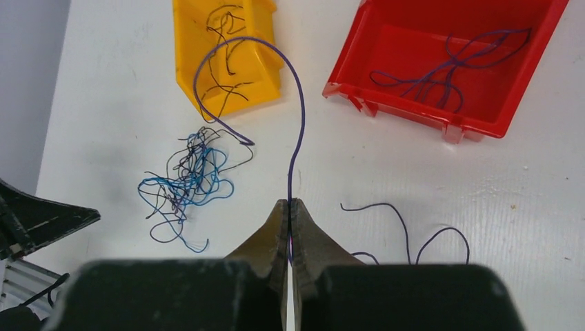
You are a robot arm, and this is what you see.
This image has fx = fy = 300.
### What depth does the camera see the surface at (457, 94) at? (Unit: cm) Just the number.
31.0

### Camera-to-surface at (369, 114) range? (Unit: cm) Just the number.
33.8

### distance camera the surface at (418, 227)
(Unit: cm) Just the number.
31.5

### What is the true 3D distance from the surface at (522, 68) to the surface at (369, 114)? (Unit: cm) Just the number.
14.3

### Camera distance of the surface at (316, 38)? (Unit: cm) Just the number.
39.2

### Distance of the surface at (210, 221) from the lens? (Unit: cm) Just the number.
43.3

